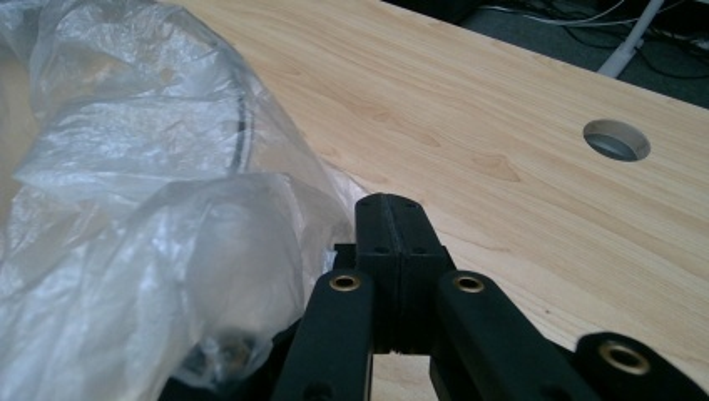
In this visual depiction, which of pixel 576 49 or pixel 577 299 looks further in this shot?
pixel 576 49

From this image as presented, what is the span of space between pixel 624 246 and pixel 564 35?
5.657 feet

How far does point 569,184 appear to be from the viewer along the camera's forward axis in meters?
0.270

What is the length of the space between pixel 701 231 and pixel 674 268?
4.2 cm

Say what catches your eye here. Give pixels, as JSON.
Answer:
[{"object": "bag", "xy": [169, 243]}]

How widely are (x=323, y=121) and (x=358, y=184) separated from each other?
3.16 inches

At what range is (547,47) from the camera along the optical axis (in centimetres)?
153.8

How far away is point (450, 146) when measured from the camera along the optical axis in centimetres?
29.8

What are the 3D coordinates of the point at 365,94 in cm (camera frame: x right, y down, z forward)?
(1.1, -10.0, 34.3)

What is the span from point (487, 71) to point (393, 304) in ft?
1.116

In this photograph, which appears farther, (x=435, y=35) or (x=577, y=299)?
(x=435, y=35)

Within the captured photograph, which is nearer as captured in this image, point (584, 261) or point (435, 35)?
point (584, 261)

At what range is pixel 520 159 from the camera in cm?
28.6

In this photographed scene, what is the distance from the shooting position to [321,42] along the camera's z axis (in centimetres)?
40.1

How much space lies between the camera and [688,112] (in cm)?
31.4

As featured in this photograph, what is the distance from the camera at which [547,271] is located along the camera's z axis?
22.8 cm

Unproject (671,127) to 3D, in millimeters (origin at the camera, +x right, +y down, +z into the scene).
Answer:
(267, -61, 303)

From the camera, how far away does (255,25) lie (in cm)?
42.7
